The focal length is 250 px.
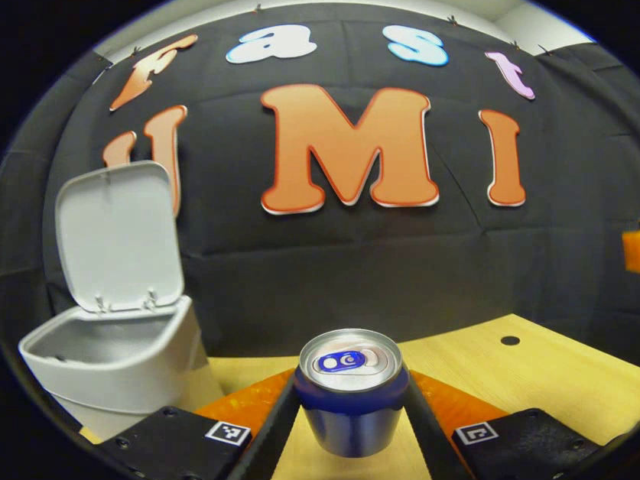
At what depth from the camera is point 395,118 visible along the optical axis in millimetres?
469

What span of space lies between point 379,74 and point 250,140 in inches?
14.53

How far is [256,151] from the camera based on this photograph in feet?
1.585

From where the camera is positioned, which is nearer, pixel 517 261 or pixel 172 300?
pixel 172 300

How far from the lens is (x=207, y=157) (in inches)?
18.93

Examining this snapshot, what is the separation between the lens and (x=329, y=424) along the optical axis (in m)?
0.096

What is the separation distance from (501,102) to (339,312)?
0.847m

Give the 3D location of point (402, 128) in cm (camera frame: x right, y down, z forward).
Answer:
(17.5, -28.9, 47.2)

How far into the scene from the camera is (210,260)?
1.696 ft

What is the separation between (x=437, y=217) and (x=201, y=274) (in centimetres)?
57.0

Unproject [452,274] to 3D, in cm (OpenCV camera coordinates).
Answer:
(33.1, 9.4, 54.3)

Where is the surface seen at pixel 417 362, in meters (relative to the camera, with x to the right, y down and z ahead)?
(0.231, 0.339, 0.492)

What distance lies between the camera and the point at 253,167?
0.488 metres

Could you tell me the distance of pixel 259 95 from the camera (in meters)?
0.470

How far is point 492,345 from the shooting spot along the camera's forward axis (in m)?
0.472

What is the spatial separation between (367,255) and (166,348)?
0.446 meters

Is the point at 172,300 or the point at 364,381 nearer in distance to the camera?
the point at 364,381

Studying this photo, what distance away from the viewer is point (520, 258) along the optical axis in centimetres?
55.0

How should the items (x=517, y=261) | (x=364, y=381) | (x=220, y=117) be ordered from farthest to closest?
(x=517, y=261) → (x=220, y=117) → (x=364, y=381)

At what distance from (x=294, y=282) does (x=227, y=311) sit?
18.9 cm

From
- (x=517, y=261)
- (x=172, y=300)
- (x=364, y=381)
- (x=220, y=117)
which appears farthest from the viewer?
(x=517, y=261)

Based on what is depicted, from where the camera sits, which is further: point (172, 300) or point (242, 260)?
point (242, 260)

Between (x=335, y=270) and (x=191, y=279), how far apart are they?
345 millimetres
